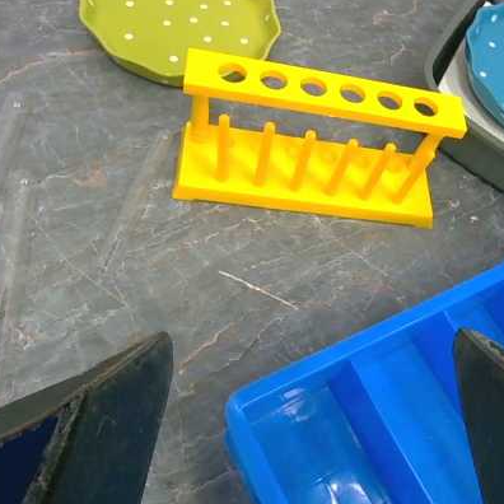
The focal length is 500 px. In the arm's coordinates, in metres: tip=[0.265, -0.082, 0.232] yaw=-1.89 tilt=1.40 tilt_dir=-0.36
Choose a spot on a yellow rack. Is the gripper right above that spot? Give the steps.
Yellow rack: pixel (266, 168)
Spot straight below the gripper: (259, 441)
Error right in the image ≈ -0.002 m
Error up in the image ≈ 0.229 m
Image right, in the arm's axes = (cos(yaw), sin(yaw)) = (cos(-1.89), sin(-1.89)) = (-0.314, -0.949)
Image up, in the arm's axes = (-sin(yaw), cos(yaw)) = (0.949, -0.314)
Move = error right × image right + error up × image up = -0.002 × (-0.314, -0.949) + 0.229 × (0.949, -0.314) = (0.218, -0.070) m
New position = tip + move = (0.265, -0.082) + (0.218, -0.070) = (0.483, -0.152) m
Distance to move = √(0.218² + (-0.070)²) = 0.229 m
Lined up (within 0.02 m)? 0.229 ≥ 0.02, so no
